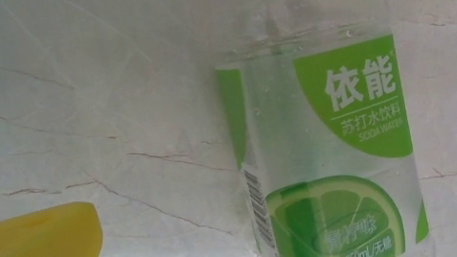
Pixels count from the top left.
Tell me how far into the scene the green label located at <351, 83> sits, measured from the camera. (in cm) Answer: 11.3 centimetres.
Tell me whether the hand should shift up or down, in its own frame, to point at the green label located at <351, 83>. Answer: Up.
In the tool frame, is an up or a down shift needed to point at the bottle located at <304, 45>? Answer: Up.
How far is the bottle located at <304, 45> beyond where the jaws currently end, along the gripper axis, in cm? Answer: 3.5 centimetres.
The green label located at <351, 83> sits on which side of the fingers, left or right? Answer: Right.
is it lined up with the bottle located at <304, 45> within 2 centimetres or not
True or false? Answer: False.
